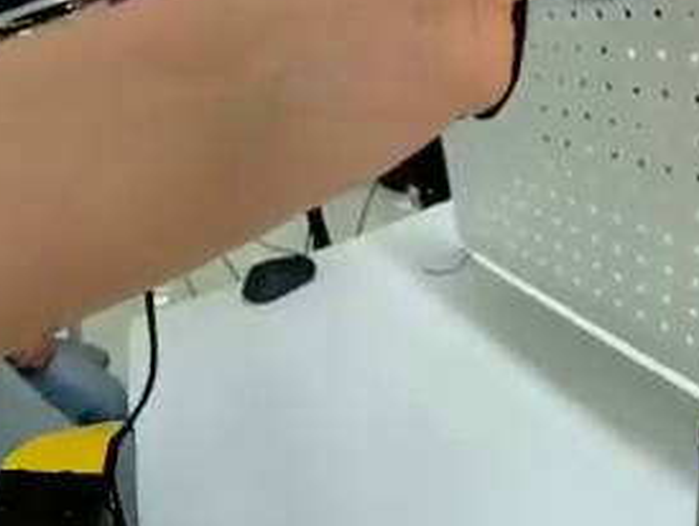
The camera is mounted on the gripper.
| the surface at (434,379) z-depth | 47 cm. |
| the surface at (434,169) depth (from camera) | 277 cm. |
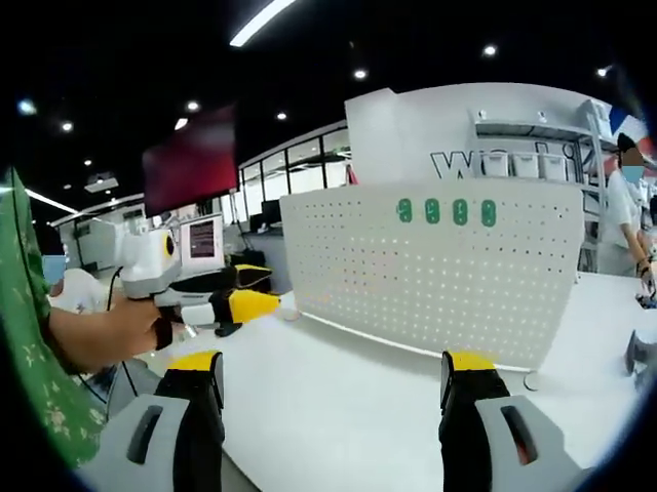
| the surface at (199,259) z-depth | 85 cm. |
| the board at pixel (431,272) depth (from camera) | 38 cm. |
